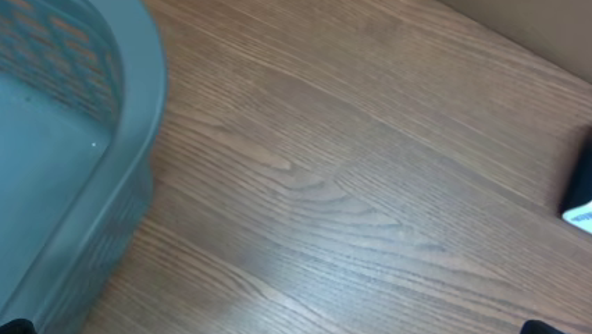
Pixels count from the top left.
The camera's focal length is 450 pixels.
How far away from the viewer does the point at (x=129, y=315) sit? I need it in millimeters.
427

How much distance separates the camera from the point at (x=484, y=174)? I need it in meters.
0.504

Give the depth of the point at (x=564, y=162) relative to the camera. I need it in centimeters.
51.9

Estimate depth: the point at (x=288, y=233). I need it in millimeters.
463

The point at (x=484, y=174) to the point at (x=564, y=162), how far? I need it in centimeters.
9.7

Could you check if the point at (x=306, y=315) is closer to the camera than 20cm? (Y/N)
N.

